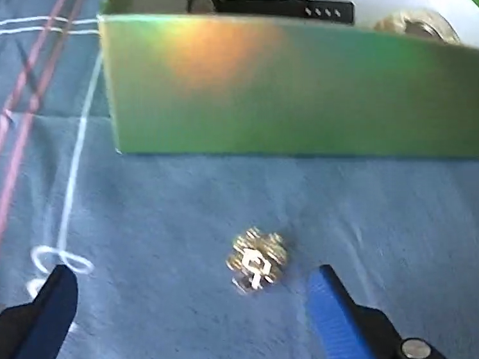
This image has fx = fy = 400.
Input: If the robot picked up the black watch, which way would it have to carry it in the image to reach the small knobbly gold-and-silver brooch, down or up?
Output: down
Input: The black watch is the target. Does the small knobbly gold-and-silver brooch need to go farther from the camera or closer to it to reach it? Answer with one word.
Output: farther
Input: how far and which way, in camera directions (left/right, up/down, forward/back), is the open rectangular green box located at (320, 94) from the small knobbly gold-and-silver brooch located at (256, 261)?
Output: 2.8 cm right, 6.4 cm up and 1.0 cm forward
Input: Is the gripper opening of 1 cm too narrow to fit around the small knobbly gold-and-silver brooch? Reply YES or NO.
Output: YES
